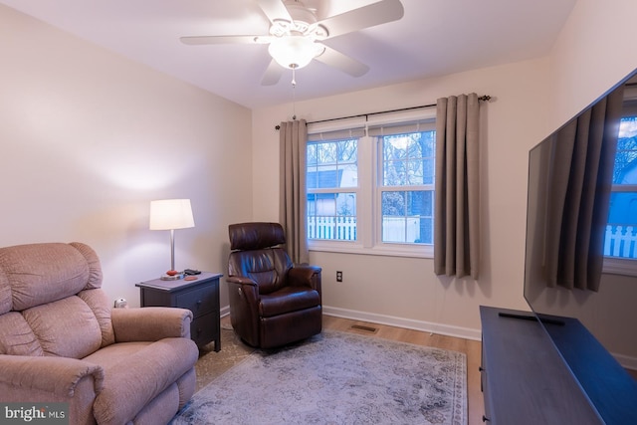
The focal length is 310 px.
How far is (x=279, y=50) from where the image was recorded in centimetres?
173

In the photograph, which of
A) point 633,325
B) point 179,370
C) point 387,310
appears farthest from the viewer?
point 387,310

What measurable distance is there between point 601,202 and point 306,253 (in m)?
2.90

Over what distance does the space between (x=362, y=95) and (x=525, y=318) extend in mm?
2534

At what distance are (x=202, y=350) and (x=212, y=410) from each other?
863 mm

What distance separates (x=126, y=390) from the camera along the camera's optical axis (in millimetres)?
1373

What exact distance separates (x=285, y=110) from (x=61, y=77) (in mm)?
2152

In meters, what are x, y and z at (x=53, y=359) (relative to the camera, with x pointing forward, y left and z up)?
(1.31, 1.13, -0.63)

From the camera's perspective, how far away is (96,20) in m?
2.04

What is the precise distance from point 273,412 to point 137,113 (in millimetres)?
2547

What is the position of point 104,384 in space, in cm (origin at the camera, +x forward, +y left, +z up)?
(133, 93, -75)

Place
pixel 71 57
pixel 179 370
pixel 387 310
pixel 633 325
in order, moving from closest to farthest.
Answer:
pixel 633 325
pixel 179 370
pixel 71 57
pixel 387 310

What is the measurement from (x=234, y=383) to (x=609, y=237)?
2.23 metres

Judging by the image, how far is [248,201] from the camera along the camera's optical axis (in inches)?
156

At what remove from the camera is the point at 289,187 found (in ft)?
11.8

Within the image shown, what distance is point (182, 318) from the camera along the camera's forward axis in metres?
1.87

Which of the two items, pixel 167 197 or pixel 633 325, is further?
pixel 167 197

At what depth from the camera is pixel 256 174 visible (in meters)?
3.99

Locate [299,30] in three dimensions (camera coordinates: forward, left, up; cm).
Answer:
(173, 11, 102)

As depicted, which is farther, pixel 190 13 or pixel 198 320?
pixel 198 320

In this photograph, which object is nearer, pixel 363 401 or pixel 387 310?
pixel 363 401

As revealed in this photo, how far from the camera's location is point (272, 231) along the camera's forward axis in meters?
3.36

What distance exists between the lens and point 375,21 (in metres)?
1.53
